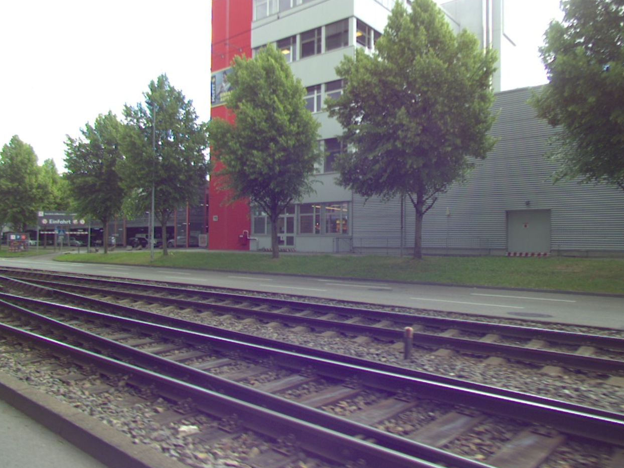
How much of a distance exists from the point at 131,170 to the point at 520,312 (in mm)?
31546

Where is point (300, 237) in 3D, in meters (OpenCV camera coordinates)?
(-0.90, 0.21, 37.97)

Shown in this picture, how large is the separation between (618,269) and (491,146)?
742cm

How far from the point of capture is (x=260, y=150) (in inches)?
1094

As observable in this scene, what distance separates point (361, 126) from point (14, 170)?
47591 mm

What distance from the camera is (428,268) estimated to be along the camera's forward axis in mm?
22443

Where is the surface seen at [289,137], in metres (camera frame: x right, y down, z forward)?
(-1.24, -5.23, 27.68)

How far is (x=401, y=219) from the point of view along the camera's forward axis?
87.3ft

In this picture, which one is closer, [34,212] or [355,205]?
[355,205]

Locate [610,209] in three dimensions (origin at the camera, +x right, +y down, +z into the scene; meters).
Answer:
(14.90, -1.18, 24.77)

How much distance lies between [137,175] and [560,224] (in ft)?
89.3

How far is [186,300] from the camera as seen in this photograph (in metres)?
12.2

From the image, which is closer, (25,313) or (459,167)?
(25,313)

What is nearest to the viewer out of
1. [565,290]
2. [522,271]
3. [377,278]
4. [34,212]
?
[565,290]

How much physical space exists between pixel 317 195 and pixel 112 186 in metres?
18.2

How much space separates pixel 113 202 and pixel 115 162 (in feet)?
10.8

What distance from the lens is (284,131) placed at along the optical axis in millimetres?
28350

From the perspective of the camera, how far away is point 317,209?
36.8 metres

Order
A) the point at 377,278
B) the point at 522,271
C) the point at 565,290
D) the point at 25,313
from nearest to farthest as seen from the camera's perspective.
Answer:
the point at 25,313
the point at 565,290
the point at 522,271
the point at 377,278

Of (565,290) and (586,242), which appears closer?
(565,290)

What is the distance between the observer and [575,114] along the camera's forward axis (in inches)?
709

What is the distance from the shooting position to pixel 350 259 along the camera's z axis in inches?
1096

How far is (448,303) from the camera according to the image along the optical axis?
1209 cm
